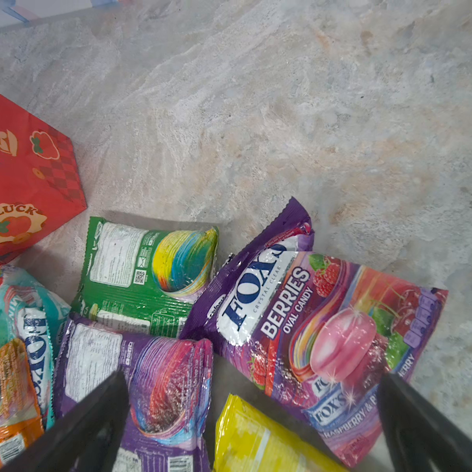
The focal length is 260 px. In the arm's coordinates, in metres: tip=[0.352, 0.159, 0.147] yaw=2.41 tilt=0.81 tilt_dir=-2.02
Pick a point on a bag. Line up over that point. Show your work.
Bag: at (314, 323)
Spot straight below the gripper: (289, 356)
Offset right in the picture ≈ 0.018 m
Offset up in the picture ≈ 0.020 m
Picture right, in the arm's axes = (cos(yaw), sin(yaw)) = (cos(2.41), sin(2.41)) = (-0.744, 0.668)
Picture up, in the arm's axes = (-sin(yaw), cos(yaw)) = (-0.668, -0.744)
Move = offset right · picture right + offset up · picture up = 0.018 · (-0.744, 0.668) + 0.020 · (-0.668, -0.744) = (-0.027, -0.003) m
Target = tip + move = (0.352, 0.159) + (-0.027, -0.003) = (0.325, 0.156) m
Length of the move = √((-0.027)² + (-0.003)²) = 0.027 m
Already lined up (within 0.02 m)? 0.027 ≥ 0.02, so no
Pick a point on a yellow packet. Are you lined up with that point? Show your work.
Yellow packet: at (257, 445)
Spot straight below the gripper: (289, 356)
Offset right in the picture ≈ -0.025 m
Offset up in the picture ≈ -0.053 m
Picture right, in the arm's axes = (cos(yaw), sin(yaw)) = (cos(2.41), sin(2.41)) = (-0.744, 0.668)
Picture up, in the arm's axes = (-sin(yaw), cos(yaw)) = (-0.668, -0.744)
Move = offset right · picture right + offset up · picture up = -0.025 · (-0.744, 0.668) + (-0.053) · (-0.668, -0.744) = (0.054, 0.023) m
Target = tip + move = (0.352, 0.159) + (0.054, 0.023) = (0.406, 0.182) m
Length of the move = √(0.054² + 0.023²) = 0.059 m
Lined up (within 0.02 m)? 0.059 ≥ 0.02, so no
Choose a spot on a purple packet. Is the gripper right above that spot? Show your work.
Purple packet: at (165, 366)
Spot straight below the gripper: (289, 356)
Offset right in the picture ≈ -0.092 m
Offset up in the picture ≈ -0.008 m
Picture right, in the arm's axes = (cos(yaw), sin(yaw)) = (cos(2.41), sin(2.41)) = (-0.744, 0.668)
Picture up, in the arm's axes = (-sin(yaw), cos(yaw)) = (-0.668, -0.744)
Move = offset right · picture right + offset up · picture up = -0.092 · (-0.744, 0.668) + (-0.008) · (-0.668, -0.744) = (0.074, -0.056) m
Target = tip + move = (0.352, 0.159) + (0.074, -0.056) = (0.426, 0.103) m
Length of the move = √(0.074² + (-0.056)²) = 0.093 m
Lined up (within 0.02 m)? 0.093 ≥ 0.02, so no
